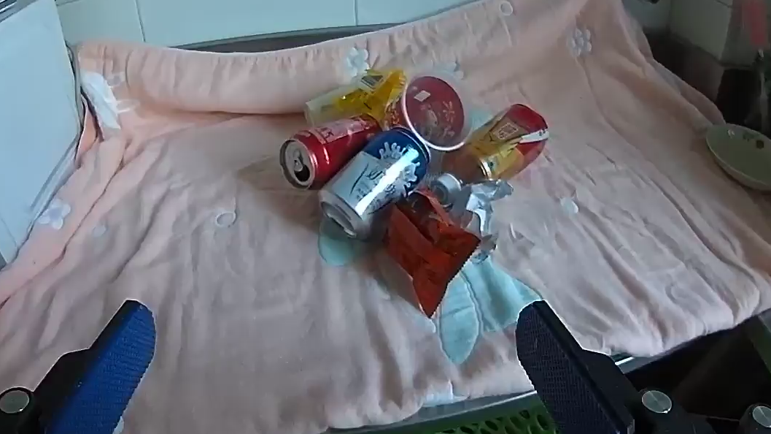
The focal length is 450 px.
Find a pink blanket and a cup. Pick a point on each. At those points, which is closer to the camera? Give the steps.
Pink blanket: at (214, 291), depth ≈ 39.2 cm
Cup: at (433, 111), depth ≈ 48.8 cm
Depths: 39.2 < 48.8
Answer: pink blanket
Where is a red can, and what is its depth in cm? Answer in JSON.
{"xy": [324, 147], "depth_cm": 44.4}
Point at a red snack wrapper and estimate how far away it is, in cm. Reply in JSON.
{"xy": [431, 250], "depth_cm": 35.4}
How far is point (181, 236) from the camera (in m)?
0.456
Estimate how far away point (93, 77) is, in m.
0.590
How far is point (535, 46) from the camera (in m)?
0.624
